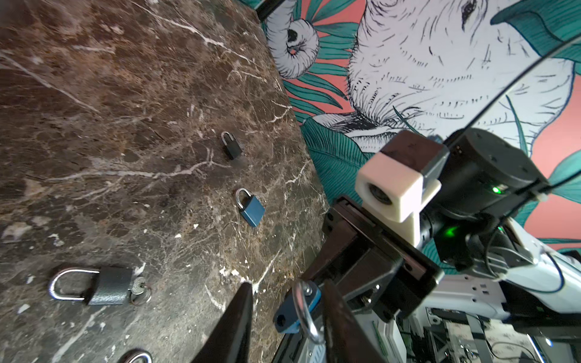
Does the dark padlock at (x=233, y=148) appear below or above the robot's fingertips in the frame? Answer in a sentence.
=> In the frame, the dark padlock at (x=233, y=148) is above the robot's fingertips.
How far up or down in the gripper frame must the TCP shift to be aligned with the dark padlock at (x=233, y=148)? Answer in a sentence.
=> In the gripper's frame, the vertical correction needed to align with the dark padlock at (x=233, y=148) is 4.3 cm down.
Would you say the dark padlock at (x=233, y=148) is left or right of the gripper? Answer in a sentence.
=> Relative to my fingers, the dark padlock at (x=233, y=148) is on my left.
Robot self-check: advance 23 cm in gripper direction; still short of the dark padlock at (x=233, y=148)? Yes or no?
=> Yes.
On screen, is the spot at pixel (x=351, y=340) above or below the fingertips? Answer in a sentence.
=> The spot at pixel (x=351, y=340) appears below the fingertips in the photo.
